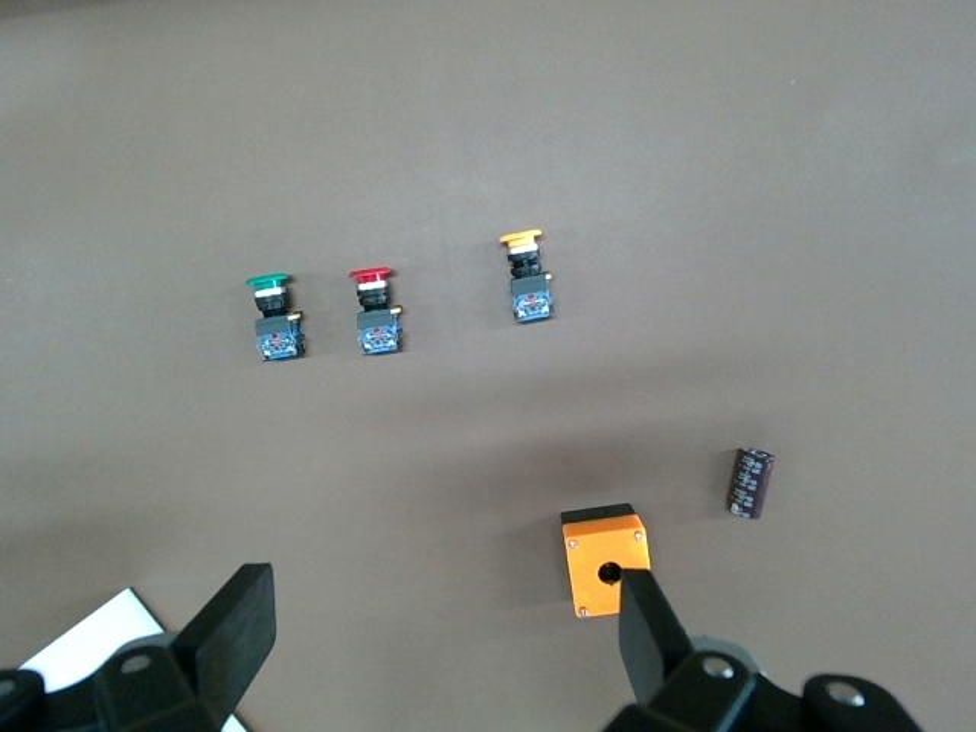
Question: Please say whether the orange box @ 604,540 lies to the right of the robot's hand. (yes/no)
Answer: Yes.

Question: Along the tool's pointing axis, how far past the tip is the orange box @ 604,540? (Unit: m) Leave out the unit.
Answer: 0.346

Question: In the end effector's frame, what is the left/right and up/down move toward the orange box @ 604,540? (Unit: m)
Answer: 0.114 to the right / 0.135 down

